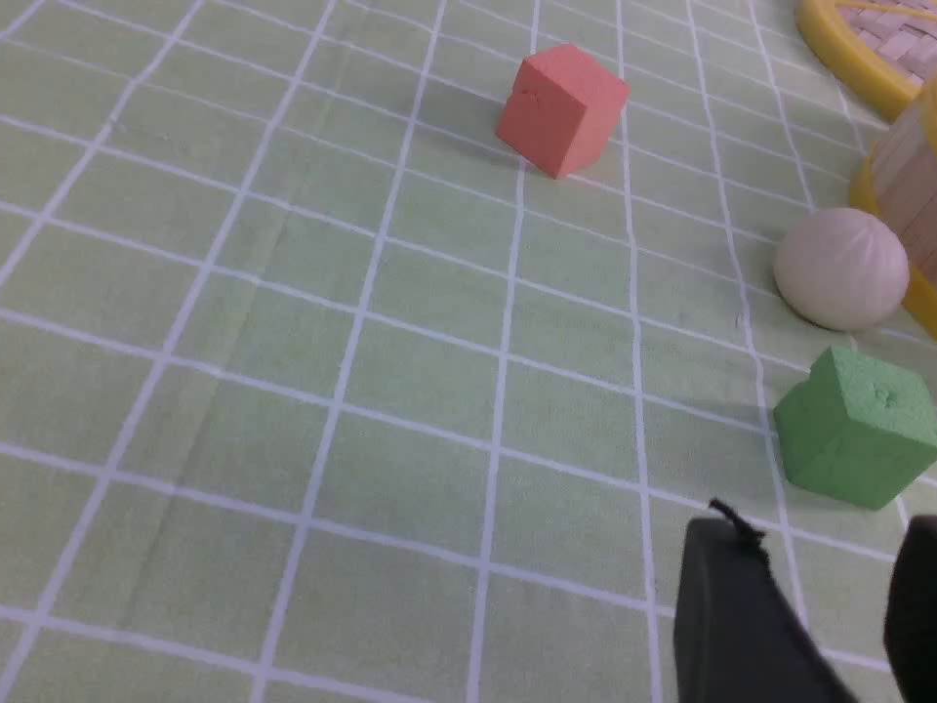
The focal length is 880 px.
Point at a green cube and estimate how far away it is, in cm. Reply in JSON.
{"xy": [860, 427], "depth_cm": 26.6}
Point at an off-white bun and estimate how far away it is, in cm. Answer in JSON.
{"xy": [839, 268], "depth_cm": 33.9}
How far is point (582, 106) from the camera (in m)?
0.34
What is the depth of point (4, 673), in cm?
17.5
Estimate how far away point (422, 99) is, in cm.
36.6
